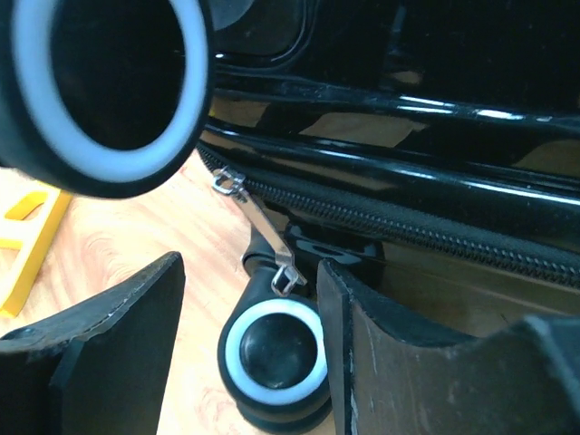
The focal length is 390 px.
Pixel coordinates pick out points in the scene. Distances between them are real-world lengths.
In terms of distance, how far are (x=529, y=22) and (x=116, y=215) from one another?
29.8 cm

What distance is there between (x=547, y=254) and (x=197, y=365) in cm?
17.9

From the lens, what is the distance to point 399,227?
0.13 metres

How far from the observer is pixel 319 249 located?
17.3cm

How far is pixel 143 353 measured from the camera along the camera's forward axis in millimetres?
99

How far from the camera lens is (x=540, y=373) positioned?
34 millimetres

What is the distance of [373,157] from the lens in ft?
0.43

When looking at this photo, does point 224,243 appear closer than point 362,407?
No

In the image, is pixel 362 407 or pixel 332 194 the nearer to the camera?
pixel 362 407

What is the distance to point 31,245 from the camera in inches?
11.16

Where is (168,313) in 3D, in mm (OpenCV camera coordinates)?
(-40, 31, 124)

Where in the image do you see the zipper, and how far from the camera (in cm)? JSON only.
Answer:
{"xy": [465, 245], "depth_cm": 12.3}

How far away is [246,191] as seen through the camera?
149 millimetres

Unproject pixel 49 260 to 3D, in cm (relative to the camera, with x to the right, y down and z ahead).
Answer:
(-18.8, 3.4, 29.0)

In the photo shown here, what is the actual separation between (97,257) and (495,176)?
0.878ft

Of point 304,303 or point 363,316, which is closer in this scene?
point 363,316

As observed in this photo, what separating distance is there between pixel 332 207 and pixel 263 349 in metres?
0.07

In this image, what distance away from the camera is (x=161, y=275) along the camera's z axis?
0.12m
